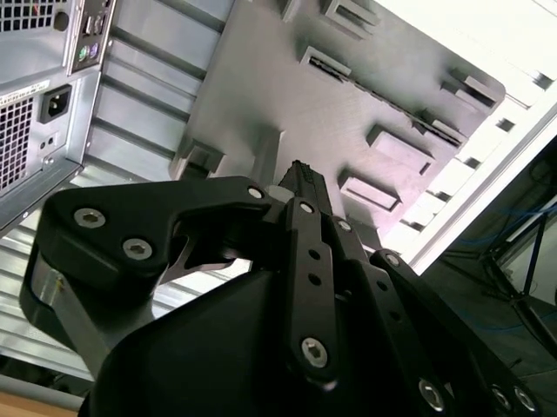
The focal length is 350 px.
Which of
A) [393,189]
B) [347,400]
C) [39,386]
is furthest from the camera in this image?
[39,386]

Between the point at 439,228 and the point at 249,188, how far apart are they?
284 mm

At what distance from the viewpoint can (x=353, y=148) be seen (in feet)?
0.974

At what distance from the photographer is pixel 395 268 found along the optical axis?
11.8 centimetres

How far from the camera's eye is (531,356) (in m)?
1.796

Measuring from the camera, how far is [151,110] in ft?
0.965

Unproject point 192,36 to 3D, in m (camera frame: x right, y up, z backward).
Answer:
(-0.065, 0.130, -0.262)

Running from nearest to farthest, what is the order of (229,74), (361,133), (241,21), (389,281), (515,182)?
(389,281) < (241,21) < (229,74) < (361,133) < (515,182)

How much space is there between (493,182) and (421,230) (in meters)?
0.078

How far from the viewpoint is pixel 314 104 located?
10.99 inches

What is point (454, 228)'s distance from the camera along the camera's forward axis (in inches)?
13.56

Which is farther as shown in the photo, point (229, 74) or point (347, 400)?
point (229, 74)

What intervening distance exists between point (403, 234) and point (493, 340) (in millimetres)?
1799

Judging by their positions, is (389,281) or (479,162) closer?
(389,281)

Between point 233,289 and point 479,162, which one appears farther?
point 479,162

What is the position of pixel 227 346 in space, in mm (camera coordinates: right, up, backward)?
(-10, -27, -67)

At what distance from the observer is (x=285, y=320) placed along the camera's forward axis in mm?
71

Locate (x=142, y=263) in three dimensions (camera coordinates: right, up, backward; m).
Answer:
(-0.028, -0.012, -0.072)

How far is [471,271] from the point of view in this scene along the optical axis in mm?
1321

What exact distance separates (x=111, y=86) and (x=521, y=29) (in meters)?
0.320

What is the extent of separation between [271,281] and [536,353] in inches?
90.32

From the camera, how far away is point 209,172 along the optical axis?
28.1 centimetres

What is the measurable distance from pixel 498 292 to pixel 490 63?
1.156m
